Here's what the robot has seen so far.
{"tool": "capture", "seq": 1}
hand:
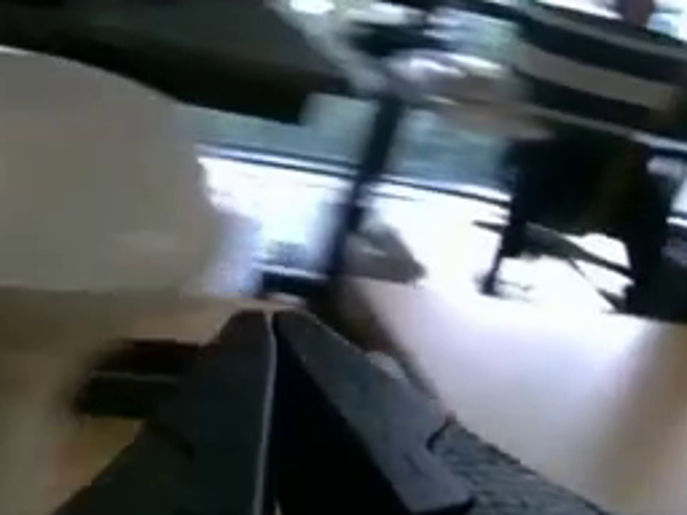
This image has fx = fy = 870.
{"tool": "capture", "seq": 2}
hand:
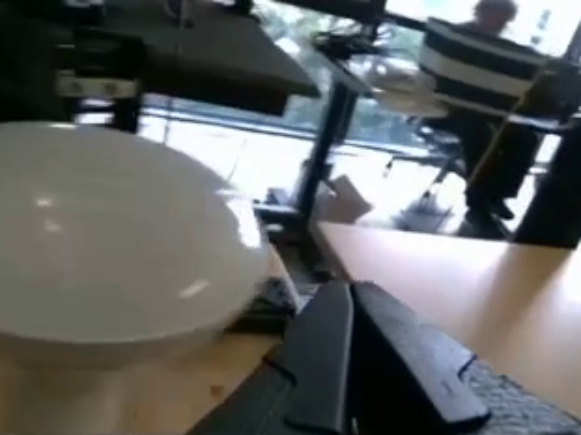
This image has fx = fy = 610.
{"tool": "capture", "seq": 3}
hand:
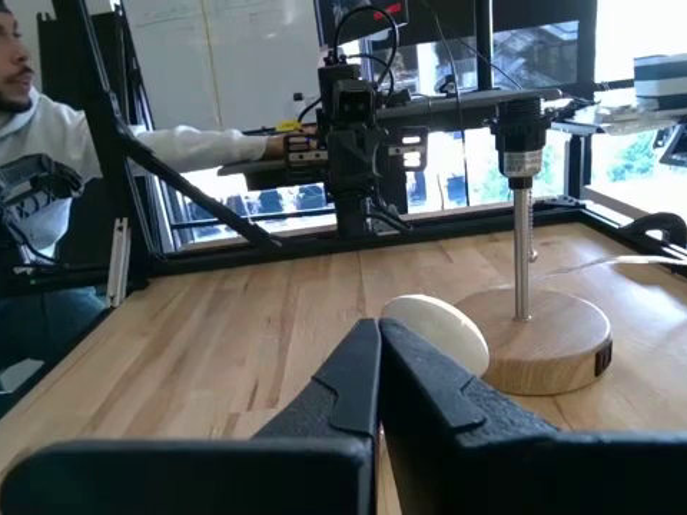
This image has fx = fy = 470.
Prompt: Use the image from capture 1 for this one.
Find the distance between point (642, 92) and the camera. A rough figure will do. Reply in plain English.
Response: Close to 215 cm.

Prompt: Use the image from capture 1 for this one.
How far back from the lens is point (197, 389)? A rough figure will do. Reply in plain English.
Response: Approximately 8 cm.

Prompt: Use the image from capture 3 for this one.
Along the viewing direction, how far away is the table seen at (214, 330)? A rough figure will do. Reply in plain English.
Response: Somewhere near 55 cm.

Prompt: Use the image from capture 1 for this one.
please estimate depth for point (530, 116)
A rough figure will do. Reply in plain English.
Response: About 209 cm from the camera.

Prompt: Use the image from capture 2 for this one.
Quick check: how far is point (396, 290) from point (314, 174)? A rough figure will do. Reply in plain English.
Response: It's about 170 cm.

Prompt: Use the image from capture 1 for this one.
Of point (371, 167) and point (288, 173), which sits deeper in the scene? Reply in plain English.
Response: Point (288, 173), it's more distant.

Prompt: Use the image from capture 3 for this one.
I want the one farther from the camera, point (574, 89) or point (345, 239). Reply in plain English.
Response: Point (574, 89), I'd say.

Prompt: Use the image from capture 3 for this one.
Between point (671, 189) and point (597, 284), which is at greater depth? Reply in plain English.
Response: It would be point (671, 189).

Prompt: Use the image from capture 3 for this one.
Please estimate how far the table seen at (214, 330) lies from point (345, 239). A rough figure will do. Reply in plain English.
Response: It comes to 29 cm.

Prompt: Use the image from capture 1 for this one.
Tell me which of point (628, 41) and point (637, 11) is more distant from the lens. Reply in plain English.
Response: My answer is point (637, 11).

